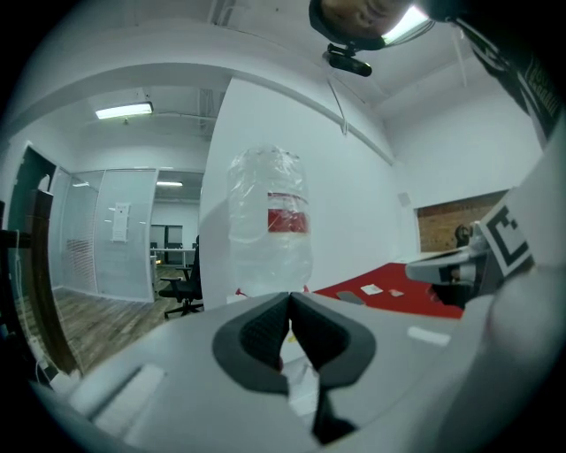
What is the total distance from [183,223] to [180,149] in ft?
9.483

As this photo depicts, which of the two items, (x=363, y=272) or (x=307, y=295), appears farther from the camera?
(x=363, y=272)

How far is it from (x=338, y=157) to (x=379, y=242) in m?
0.828

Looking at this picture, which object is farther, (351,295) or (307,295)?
(351,295)

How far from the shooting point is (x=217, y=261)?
0.456 metres

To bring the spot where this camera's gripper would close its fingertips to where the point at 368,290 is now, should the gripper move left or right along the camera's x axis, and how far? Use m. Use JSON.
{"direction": "right", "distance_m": 0.412}

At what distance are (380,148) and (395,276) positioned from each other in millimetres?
1468

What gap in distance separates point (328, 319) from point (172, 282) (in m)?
1.638

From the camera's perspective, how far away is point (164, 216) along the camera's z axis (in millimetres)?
3586

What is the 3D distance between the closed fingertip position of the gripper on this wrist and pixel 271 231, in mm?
195

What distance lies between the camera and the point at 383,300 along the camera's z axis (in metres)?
0.430

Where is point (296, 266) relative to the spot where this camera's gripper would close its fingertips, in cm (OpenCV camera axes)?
(2.1, 4.2, 19.6)

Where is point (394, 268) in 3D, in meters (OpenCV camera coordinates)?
(0.907, 0.347, 0.880)

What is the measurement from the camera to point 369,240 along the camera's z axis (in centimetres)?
95.4

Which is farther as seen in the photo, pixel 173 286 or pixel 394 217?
pixel 394 217

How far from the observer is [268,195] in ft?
1.003

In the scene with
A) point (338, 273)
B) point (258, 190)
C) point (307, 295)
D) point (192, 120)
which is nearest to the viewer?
point (307, 295)

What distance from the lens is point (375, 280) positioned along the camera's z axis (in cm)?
68.6

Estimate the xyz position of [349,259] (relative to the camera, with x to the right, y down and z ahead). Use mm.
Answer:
(432, 221, 813)

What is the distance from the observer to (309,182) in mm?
708

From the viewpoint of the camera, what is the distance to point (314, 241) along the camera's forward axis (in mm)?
685

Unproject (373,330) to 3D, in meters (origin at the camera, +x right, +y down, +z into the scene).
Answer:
(0.043, 0.050, 0.047)

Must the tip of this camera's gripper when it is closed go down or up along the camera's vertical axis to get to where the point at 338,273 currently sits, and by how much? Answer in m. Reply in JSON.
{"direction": "down", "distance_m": 0.236}

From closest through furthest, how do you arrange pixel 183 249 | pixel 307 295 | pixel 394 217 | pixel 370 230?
pixel 307 295 < pixel 370 230 < pixel 394 217 < pixel 183 249

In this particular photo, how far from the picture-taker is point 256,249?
29.8 centimetres

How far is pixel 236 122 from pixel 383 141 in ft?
6.286

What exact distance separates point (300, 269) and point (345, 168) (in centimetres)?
89.7
